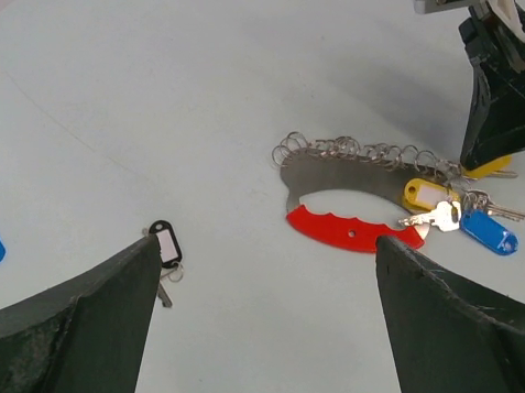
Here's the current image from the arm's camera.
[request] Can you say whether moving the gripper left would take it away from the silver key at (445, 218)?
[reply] Yes.
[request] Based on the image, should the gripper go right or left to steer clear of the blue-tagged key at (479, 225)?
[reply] Left.
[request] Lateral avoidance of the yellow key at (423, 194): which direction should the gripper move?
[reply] Left.
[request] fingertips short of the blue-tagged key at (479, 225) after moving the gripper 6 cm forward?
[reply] Yes.
